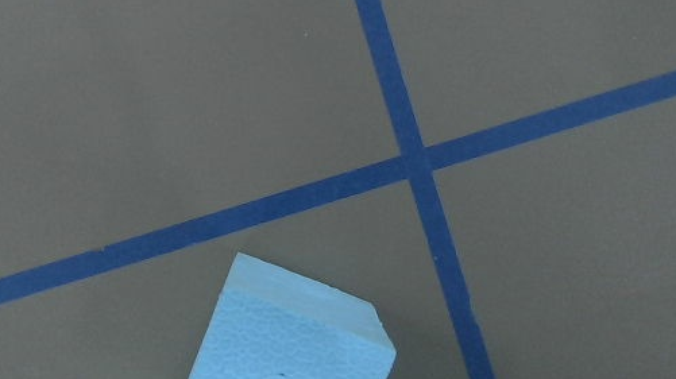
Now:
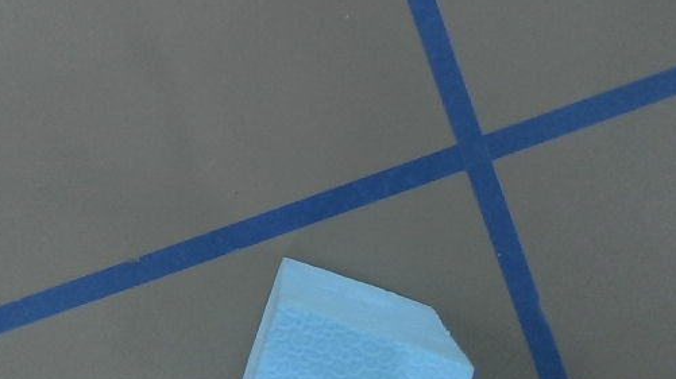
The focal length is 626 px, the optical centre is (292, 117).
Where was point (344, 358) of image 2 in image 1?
[281, 338]
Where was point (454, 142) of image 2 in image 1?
[398, 153]
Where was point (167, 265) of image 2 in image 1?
[130, 255]
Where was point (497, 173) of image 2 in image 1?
[436, 183]
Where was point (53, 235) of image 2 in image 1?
[24, 223]
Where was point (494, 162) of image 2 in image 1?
[434, 173]
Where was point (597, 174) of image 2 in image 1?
[526, 188]
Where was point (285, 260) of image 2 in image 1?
[239, 255]
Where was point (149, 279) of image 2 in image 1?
[112, 268]
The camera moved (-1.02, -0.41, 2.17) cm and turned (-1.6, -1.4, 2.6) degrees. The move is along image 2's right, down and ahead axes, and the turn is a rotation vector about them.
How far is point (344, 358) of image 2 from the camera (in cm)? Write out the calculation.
Same point in image 1: (281, 338)
Lens distortion: small
Corrected for the turn = (281, 338) rotated by (1.6, 1.4, -2.6) degrees = (306, 318)
Shift in y = 318 − 358 = -40 px
Pixels from centre = 318 − 117 = 201 px
Depth = (focal length × move down − pixels from centre × move ahead) ÷ shift = (626 × (-0.41) − 201 × 2.17) ÷ (-40) = (-256.66 − 436.17) ÷ (-40) = -692.83 ÷ (-40) = 17.3 cm
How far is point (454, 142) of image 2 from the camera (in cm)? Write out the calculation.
Same point in image 1: (398, 153)
Lens distortion: small
Corrected for the turn = (398, 153) rotated by (1.6, 1.4, -2.6) degrees = (415, 130)
Shift in x = 415 − 454 = -39 px
Pixels from centre = 415 − 292 = 123 px
Depth = (focal length × move right − pixels from centre × move ahead) ÷ shift = (626 × (-1.02) − 123 × 2.17) ÷ (-39) = (-638.52 − 266.91) ÷ (-39) = -905.43 ÷ (-39) = 23.2 cm
